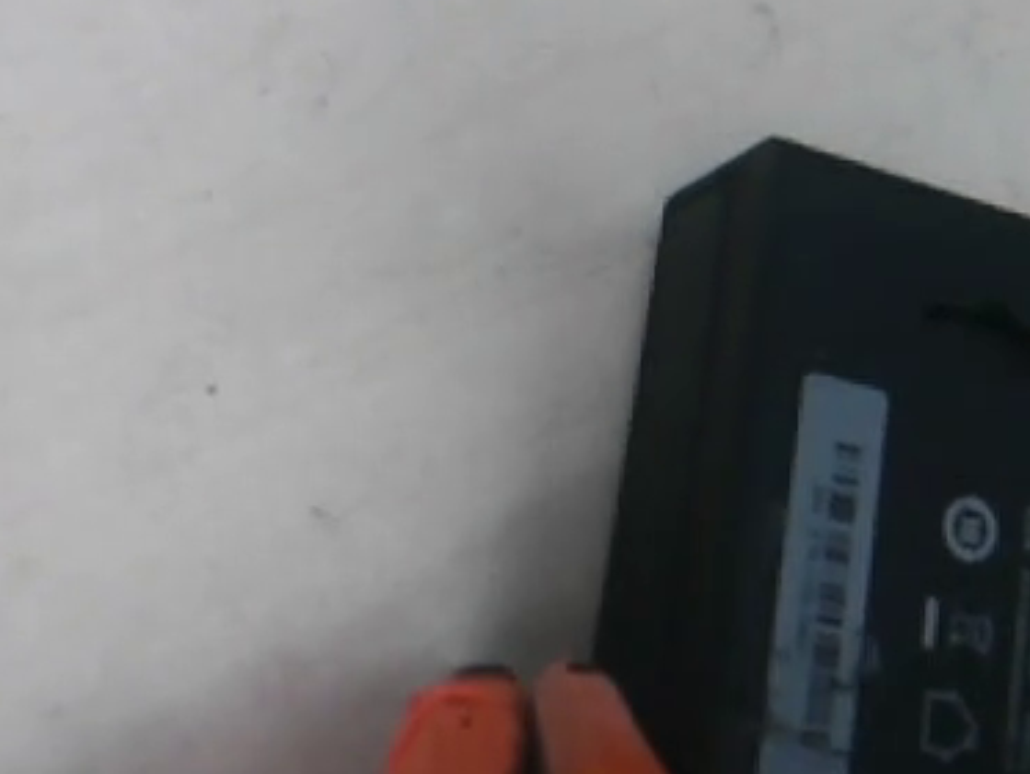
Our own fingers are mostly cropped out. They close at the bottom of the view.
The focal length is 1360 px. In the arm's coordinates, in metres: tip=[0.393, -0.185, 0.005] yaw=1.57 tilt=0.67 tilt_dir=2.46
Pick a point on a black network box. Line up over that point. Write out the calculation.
Black network box: pixel (887, 637)
Where the gripper would land: (463, 749)
Error right in the image: about 0.031 m
Error up in the image: about 0.011 m
Image right, in the arm's axes = (cos(yaw), sin(yaw)) = (cos(1.57), sin(1.57)) = (0.001, 1.000)
Image up, in the arm's axes = (-sin(yaw), cos(yaw)) = (-1.000, 0.001)
Move = error right * image right + error up * image up = 0.031 * (0.001, 1.000) + 0.011 * (-1.000, 0.001) = (-0.011, 0.031) m
Goal = tip + move = (0.393, -0.185) + (-0.011, 0.031) = (0.382, -0.154) m
Distance to move = sqrt((-0.011)^2 + 0.031^2) = 0.033 m
Lined up already (within 0.02 m)? 0.033 >= 0.02, so no
